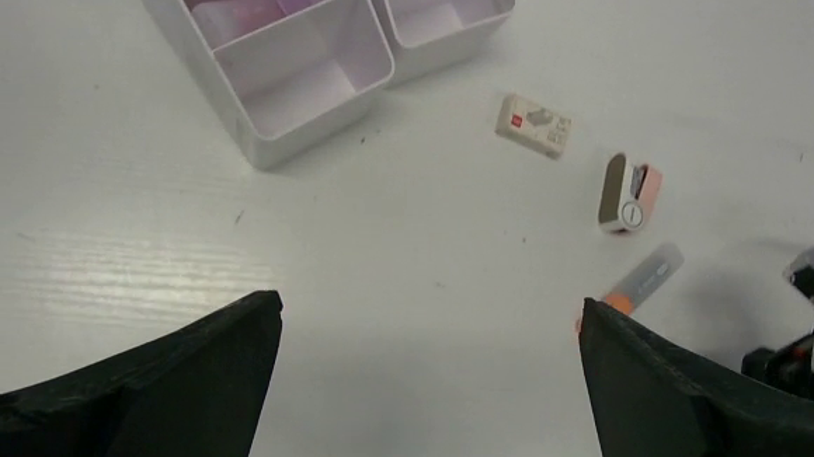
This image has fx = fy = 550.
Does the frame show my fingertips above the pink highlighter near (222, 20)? no
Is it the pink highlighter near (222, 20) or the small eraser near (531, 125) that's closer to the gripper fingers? pink highlighter
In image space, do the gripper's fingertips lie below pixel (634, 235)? yes
